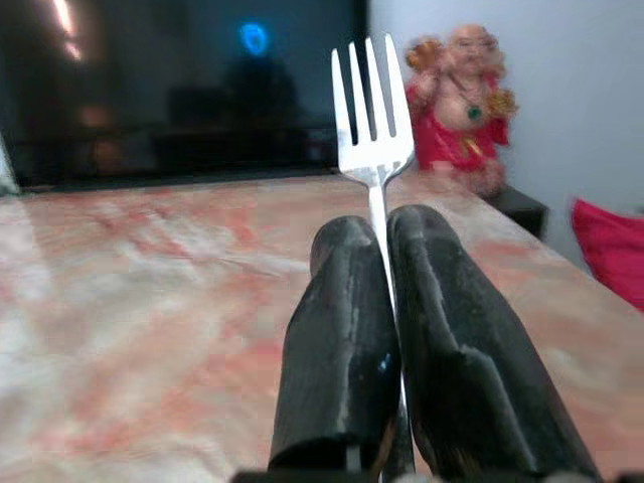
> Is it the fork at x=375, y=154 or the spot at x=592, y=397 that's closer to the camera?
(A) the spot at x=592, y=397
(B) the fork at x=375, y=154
B
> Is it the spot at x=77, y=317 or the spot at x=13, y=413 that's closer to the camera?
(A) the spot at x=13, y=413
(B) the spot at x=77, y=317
A
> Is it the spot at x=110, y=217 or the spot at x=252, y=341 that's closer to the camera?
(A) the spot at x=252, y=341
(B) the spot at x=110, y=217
A
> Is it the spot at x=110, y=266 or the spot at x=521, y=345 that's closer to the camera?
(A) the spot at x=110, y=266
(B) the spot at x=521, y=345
B
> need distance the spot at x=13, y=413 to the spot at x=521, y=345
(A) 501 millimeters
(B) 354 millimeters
B
